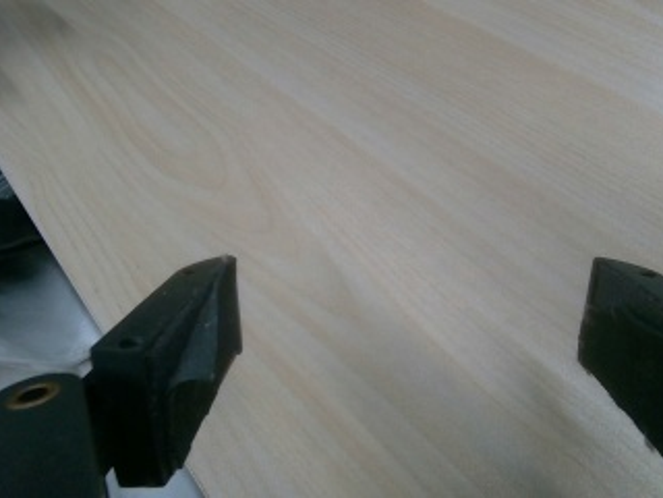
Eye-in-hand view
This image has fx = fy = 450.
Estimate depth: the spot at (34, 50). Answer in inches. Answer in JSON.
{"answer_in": 10.2}
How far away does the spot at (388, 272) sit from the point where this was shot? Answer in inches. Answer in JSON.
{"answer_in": 5.8}
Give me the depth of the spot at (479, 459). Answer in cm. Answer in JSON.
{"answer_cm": 11.5}
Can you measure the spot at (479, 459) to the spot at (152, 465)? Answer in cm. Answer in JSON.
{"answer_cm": 8.4}
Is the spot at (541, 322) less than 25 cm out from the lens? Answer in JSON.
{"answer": true}
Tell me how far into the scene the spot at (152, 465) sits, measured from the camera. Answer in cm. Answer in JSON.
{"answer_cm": 6.9}
